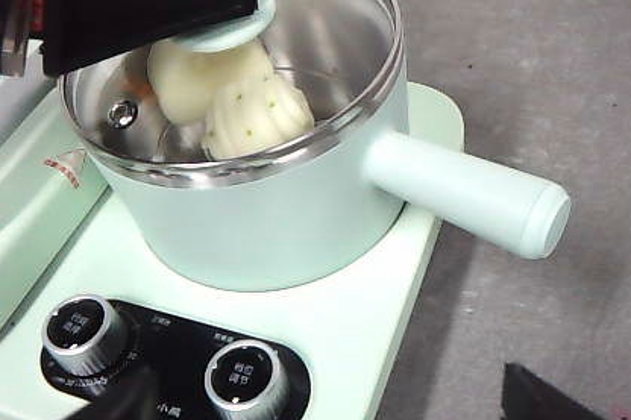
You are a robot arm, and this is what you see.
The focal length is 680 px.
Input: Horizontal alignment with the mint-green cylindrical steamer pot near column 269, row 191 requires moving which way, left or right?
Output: left
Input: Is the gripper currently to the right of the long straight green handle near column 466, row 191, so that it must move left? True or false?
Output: False
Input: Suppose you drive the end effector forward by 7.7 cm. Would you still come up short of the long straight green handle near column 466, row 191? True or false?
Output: True
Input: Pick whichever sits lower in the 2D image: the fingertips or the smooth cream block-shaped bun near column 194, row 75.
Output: The fingertips
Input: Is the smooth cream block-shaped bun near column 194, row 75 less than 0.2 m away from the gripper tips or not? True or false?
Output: False
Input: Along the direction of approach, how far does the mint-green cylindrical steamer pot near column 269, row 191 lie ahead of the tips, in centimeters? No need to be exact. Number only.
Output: 16
